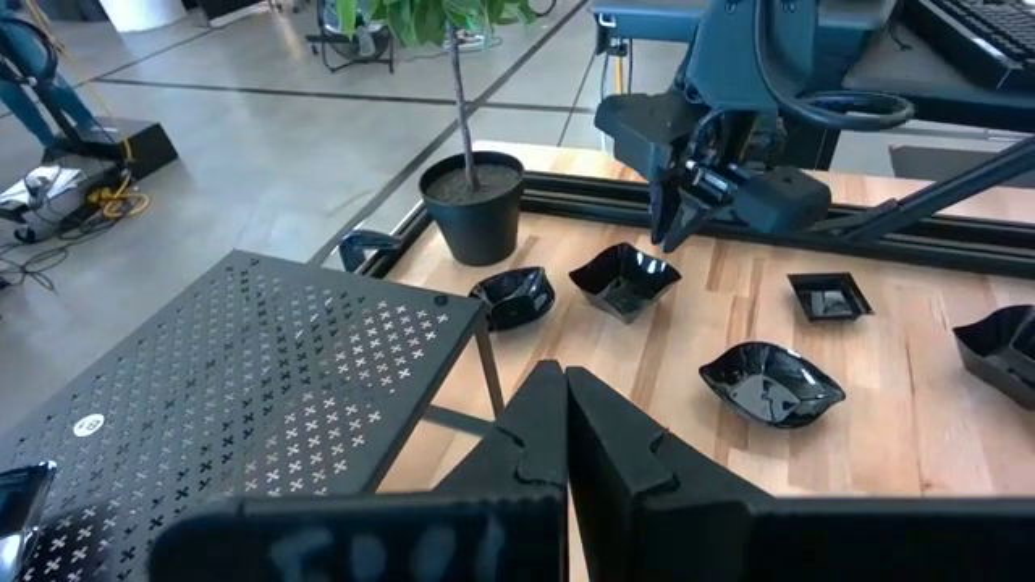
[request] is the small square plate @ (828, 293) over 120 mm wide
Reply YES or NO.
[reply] NO
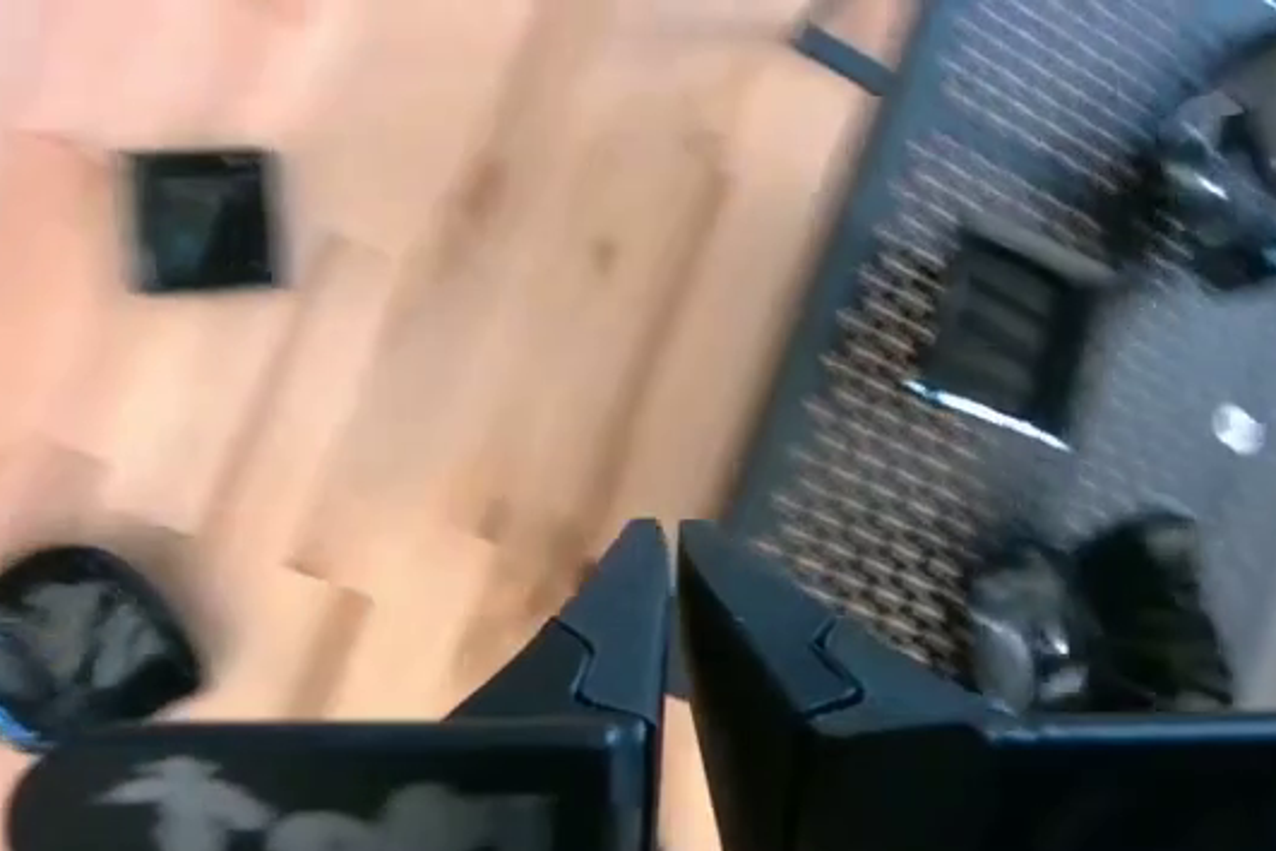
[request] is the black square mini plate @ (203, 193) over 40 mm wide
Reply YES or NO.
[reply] YES
